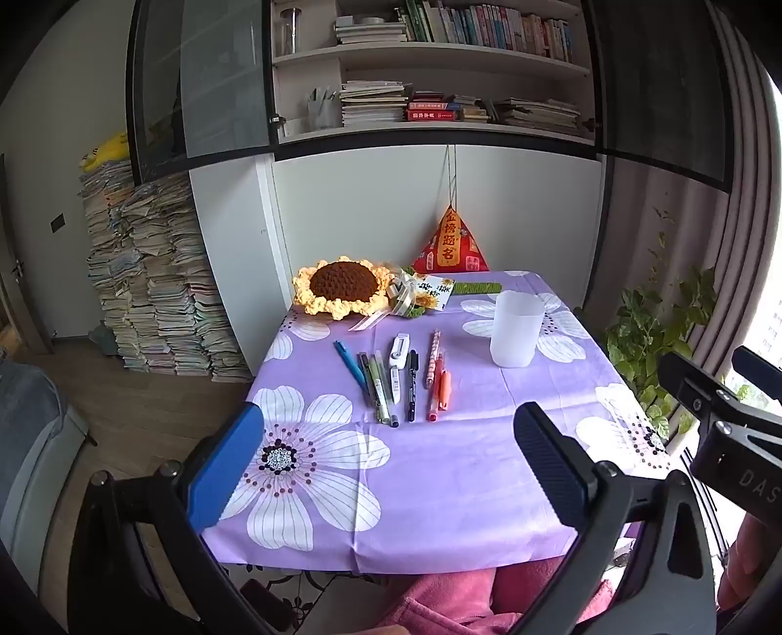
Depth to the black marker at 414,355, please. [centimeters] 45.9 centimeters.
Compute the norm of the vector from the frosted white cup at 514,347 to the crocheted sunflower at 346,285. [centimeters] 31.1 centimeters.
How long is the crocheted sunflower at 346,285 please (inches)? 7.4 inches.
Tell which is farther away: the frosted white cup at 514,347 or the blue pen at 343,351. The blue pen.
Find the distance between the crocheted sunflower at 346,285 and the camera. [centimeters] 54.3 centimeters.
